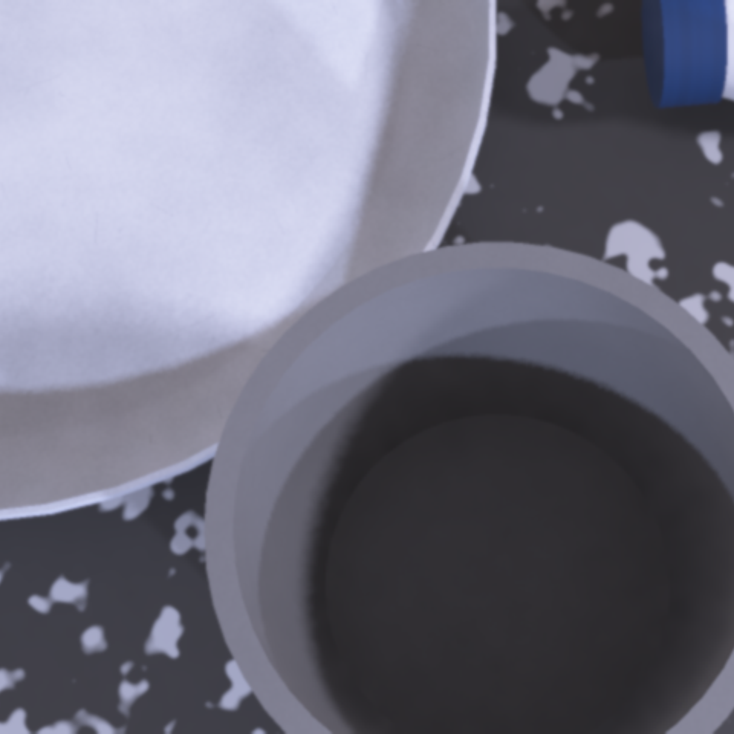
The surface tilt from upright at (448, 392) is 9°.
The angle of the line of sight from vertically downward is 18°.
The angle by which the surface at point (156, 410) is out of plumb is 71°.
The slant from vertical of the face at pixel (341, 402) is 4°.
